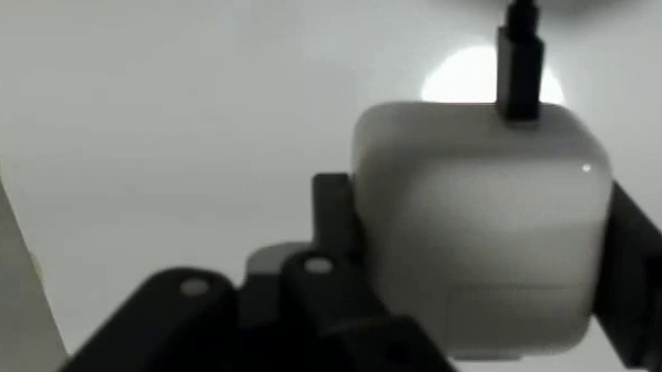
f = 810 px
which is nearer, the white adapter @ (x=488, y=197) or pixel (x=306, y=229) The white adapter @ (x=488, y=197).
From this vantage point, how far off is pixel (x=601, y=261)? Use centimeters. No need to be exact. Approximately 15 cm.
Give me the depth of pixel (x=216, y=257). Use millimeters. Approximately 290 mm.
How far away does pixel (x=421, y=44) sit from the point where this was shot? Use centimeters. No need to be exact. Approximately 22 cm.
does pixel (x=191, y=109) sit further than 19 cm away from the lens Yes.
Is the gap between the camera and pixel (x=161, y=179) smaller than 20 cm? No.
